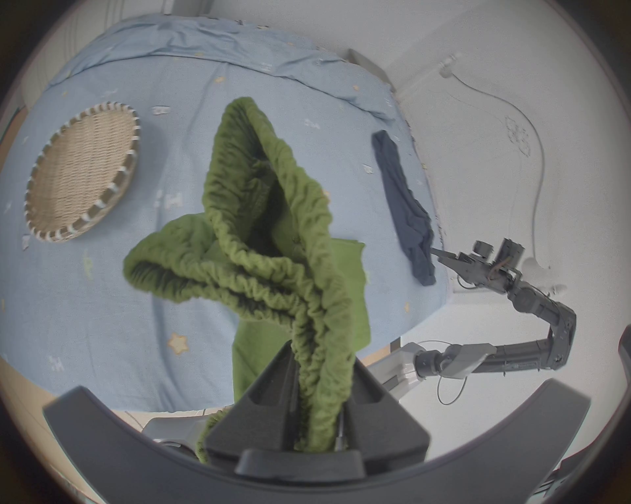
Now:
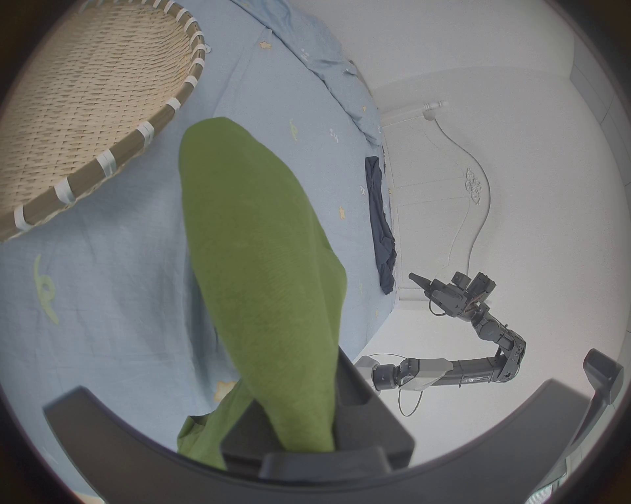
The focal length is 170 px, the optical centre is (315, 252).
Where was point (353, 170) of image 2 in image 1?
[348, 151]
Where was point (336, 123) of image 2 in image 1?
[317, 112]
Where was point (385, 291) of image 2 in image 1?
[423, 281]
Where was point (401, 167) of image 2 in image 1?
[433, 137]
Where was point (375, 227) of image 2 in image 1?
[397, 207]
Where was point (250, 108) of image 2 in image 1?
[203, 136]
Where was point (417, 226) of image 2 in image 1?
[464, 200]
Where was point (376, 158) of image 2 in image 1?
[383, 132]
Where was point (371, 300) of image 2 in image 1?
[396, 291]
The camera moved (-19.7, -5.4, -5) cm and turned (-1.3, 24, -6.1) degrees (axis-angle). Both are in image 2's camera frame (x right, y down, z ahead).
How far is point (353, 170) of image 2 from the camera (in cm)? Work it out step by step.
Same point in image 1: (348, 151)
Lens distortion: too large to triangulate
Depth ≈ 54.1 cm
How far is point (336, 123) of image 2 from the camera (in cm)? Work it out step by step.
Same point in image 1: (317, 112)
Lens distortion: too large to triangulate
Depth ≈ 46.9 cm
